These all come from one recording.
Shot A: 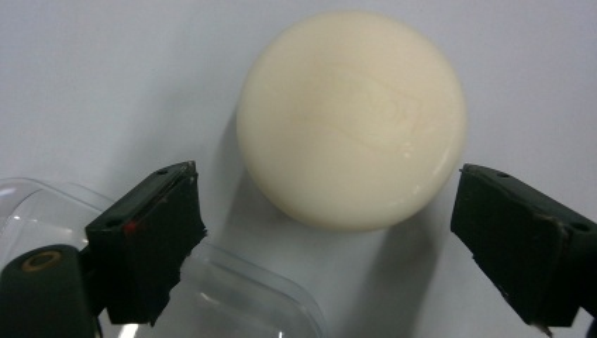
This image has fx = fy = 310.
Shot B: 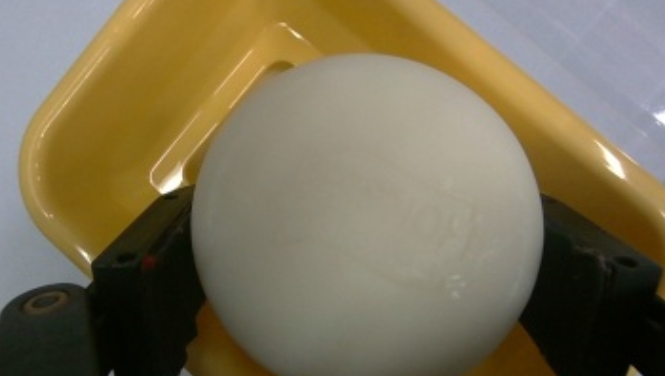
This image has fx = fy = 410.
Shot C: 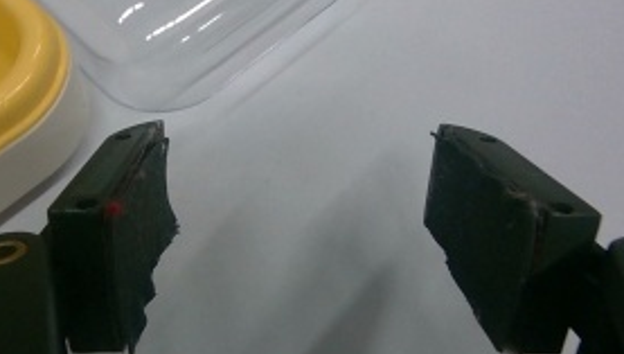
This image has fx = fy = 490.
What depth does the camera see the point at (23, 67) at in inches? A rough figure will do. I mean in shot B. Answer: roughly 5 inches
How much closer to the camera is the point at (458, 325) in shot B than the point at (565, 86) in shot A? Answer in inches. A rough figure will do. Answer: 2 inches
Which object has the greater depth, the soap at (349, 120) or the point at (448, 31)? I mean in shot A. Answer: the point at (448, 31)
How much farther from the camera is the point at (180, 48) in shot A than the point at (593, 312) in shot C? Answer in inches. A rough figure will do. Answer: 2 inches
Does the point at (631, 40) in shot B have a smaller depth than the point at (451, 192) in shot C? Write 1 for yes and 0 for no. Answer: 0
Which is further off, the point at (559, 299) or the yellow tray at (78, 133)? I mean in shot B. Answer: the yellow tray at (78, 133)
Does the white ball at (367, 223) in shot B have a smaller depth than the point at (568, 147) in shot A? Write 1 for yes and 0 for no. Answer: 1
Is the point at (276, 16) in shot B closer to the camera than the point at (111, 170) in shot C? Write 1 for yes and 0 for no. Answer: 0
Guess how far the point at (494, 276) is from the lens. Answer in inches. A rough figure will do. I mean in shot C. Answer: roughly 3 inches
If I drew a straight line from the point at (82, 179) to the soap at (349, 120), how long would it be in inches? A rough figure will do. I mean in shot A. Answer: roughly 4 inches
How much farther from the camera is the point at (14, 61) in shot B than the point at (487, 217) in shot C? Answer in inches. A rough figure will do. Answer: 2 inches
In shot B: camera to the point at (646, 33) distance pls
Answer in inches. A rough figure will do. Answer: roughly 5 inches
